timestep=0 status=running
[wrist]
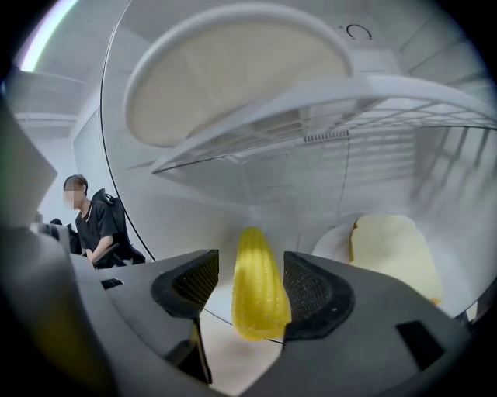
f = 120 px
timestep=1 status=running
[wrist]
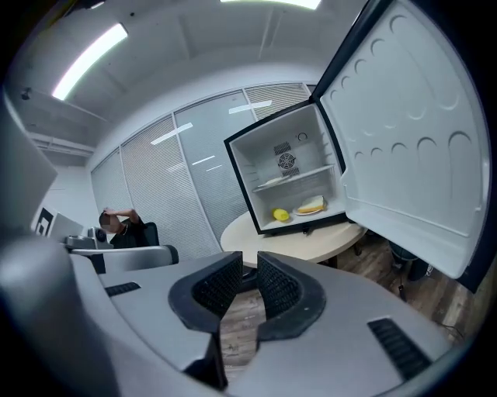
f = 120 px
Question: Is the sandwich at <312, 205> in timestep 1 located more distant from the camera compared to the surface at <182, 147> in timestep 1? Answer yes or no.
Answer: No.

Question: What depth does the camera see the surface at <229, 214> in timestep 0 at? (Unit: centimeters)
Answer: 18.8

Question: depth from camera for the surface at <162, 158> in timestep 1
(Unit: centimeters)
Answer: 139.9

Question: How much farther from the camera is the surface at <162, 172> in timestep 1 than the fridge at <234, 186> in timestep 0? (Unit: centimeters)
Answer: 120.7

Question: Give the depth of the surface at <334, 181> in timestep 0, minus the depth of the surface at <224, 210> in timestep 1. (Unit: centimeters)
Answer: -135.3

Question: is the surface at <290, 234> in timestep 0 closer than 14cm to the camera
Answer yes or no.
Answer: No.

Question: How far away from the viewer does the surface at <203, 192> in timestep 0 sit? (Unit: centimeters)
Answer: 15.0

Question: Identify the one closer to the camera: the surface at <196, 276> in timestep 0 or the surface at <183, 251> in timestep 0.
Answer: surface at <196, 276> in timestep 0

